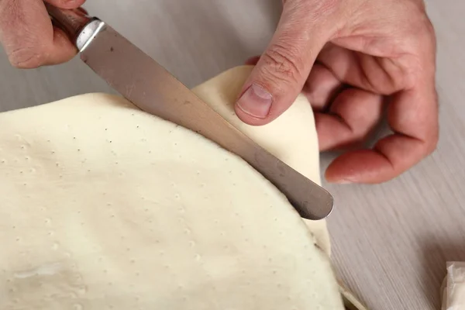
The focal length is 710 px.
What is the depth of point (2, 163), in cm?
33.1
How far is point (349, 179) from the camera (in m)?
0.399
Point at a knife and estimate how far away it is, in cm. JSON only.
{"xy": [180, 103], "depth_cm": 33.7}
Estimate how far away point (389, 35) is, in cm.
39.1
